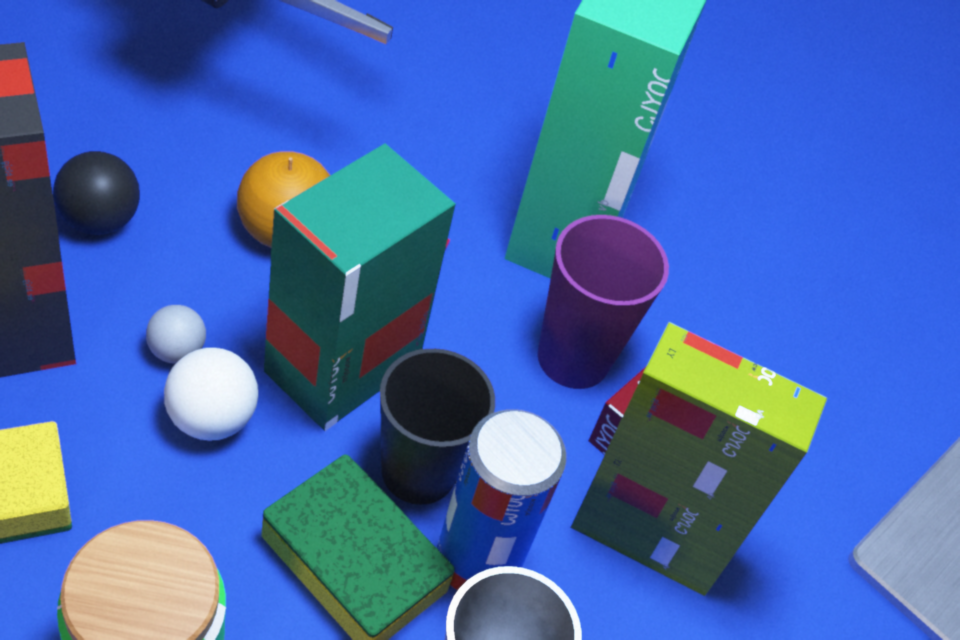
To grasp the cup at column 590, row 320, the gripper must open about 6.4 cm.
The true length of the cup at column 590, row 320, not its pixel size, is 12.0 cm.
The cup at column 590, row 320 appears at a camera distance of 80.7 cm.
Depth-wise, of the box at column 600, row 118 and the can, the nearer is the can.
